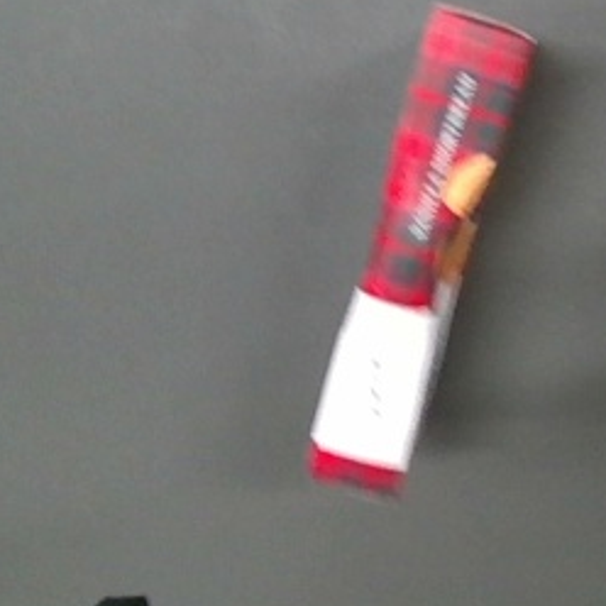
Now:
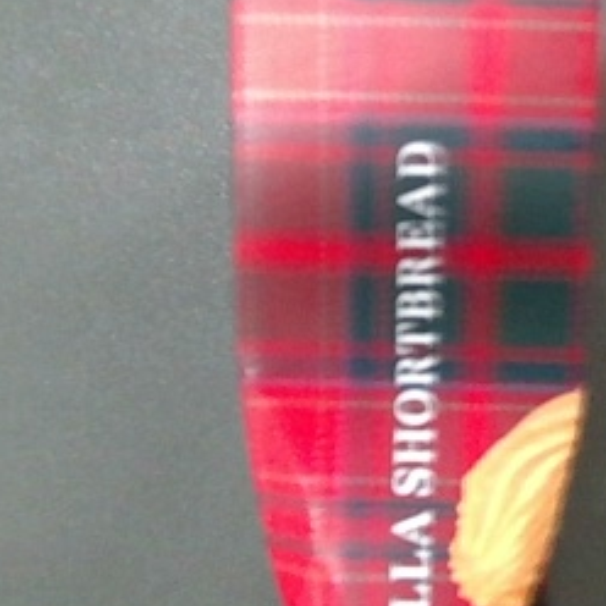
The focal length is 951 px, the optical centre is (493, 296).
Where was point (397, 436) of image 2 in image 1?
[434, 153]
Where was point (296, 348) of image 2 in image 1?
[411, 124]
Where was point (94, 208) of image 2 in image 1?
[303, 64]
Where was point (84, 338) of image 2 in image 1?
[289, 120]
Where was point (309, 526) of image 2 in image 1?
[405, 175]
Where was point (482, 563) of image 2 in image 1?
[451, 193]
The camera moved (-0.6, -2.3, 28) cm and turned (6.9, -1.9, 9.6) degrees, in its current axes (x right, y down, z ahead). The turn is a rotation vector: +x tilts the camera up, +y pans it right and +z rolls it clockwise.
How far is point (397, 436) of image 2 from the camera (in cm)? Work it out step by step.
Same point in image 1: (434, 153)
Lens distortion: small
With the camera's turn undone = (434, 153) rotated by (-6.9, 1.9, -9.6) degrees = (453, 277)
Parallax in y = 277 - 436 = -159 px
Pixels from centre = 277 - 296 = -19 px
Depth = (focal length * move down - pixels from centre * move ahead) / parallax = (951 * (-2.3) - (-19) * 28) / (-159) = (-2187.3 - (-532)) / (-159) = -1655.3 / (-159) = 10.4 cm
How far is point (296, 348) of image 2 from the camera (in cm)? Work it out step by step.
Same point in image 1: (411, 124)
Lens distortion: small
With the camera's turn undone = (411, 124) rotated by (-6.9, 1.9, -9.6) degrees = (426, 253)
Parallax in x = 426 - 296 = 130 px
Pixels from centre = 426 - 493 = -67 px
Depth = (focal length * move right - pixels from centre * move ahead) / parallax = (951 * (-0.6) - (-67) * 28) / 130 = (-570.6 - (-1876)) / 130 = 1305.4 / 130 = 10.0 cm
